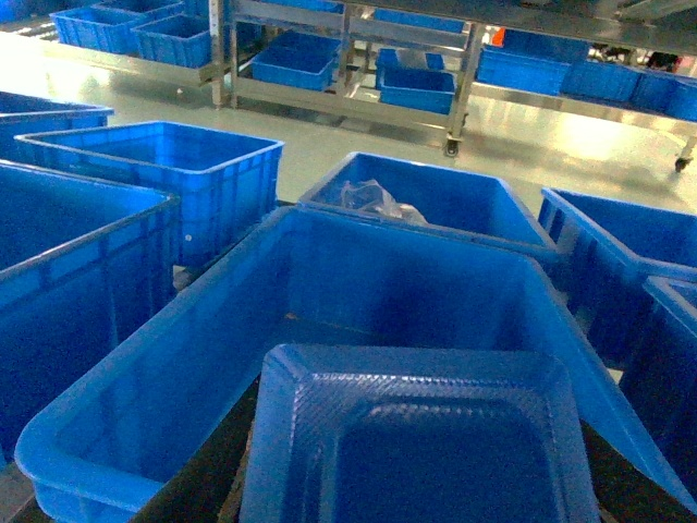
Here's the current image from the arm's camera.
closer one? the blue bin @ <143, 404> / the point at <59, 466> point at <59, 466>
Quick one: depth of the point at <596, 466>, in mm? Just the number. 66
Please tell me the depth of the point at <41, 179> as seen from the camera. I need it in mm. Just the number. 559
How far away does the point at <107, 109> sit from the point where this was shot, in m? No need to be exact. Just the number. 1.05
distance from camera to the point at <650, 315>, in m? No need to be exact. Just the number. 0.52
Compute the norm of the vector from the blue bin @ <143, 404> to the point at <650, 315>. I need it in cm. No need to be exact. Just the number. 54
